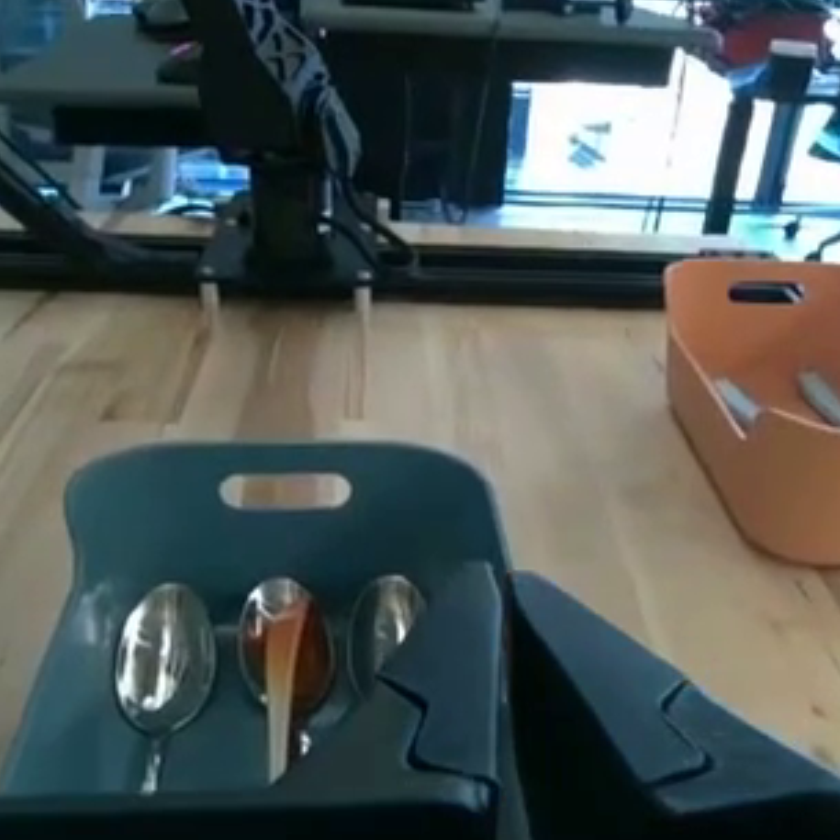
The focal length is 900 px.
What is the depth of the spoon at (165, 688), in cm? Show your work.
Physical size: about 3.3 cm
Edges: (114, 688), (213, 688)
Size in pixels = 213 - 114 = 99 px
Depth = focal length * physical size / size in pixels = 900 * 3.3 / 99 = 30.0 cm
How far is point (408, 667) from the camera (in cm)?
7.6
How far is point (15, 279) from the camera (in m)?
0.63
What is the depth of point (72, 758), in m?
0.27
